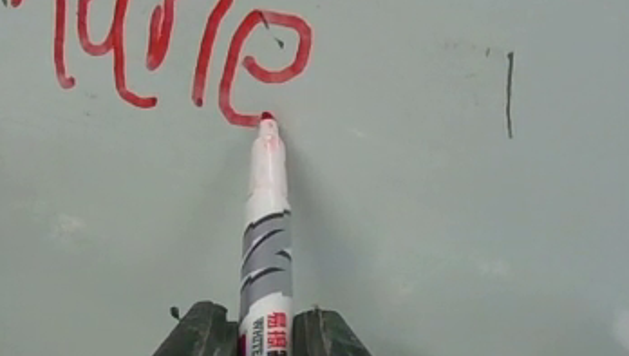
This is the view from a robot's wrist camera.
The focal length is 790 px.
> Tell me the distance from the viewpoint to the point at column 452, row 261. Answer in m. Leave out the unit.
0.185
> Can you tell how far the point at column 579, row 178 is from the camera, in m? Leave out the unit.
0.169
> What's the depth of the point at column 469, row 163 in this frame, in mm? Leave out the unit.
178
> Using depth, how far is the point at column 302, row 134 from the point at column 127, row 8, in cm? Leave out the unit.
5.8
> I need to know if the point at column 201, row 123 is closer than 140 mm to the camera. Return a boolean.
false
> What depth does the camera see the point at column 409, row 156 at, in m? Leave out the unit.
0.183
